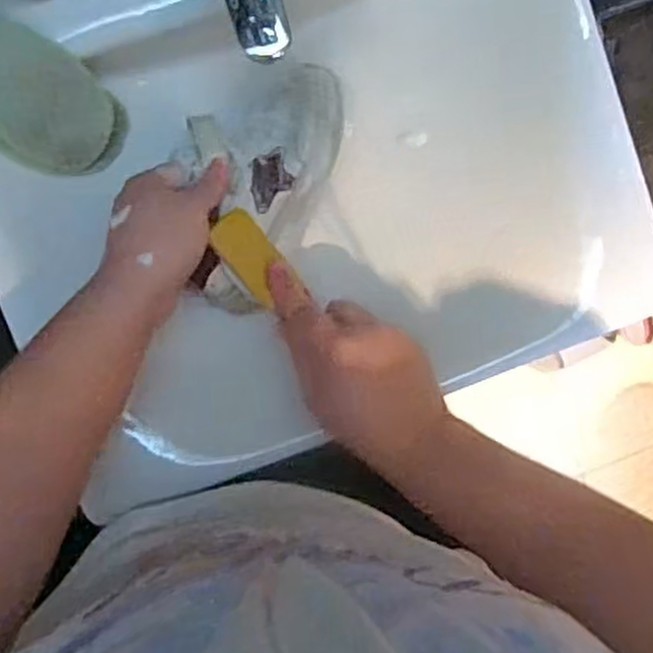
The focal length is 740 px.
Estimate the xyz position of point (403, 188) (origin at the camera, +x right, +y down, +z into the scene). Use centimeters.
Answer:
(6.3, -11.6, 59.5)

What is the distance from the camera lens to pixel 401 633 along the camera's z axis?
0.914 feet

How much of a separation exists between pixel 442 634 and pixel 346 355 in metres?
0.211

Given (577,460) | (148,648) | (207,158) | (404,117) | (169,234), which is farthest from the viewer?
(577,460)

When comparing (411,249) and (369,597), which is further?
(411,249)

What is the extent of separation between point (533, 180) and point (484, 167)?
40 millimetres

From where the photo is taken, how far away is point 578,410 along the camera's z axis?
1.494 m

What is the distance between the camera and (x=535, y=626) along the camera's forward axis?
0.985 feet

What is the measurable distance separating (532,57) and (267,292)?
0.266m

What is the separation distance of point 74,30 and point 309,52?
177mm

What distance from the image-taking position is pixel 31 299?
525mm

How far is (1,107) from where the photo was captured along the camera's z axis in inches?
19.03

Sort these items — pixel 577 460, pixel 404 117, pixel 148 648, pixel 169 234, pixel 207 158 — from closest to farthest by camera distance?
1. pixel 148 648
2. pixel 169 234
3. pixel 207 158
4. pixel 404 117
5. pixel 577 460

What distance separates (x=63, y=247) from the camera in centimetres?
53.4

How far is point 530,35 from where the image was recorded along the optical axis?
1.717ft

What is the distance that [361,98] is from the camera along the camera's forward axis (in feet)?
1.894

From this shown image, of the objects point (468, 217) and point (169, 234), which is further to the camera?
point (468, 217)

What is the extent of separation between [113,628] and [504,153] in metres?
0.427

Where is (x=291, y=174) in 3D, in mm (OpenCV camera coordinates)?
(-25, -112, 527)

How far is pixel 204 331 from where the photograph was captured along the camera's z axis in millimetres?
574

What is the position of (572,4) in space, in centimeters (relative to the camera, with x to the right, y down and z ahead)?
(18.0, -23.6, 50.6)

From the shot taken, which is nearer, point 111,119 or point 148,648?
point 148,648

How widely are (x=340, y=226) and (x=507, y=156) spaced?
0.483ft
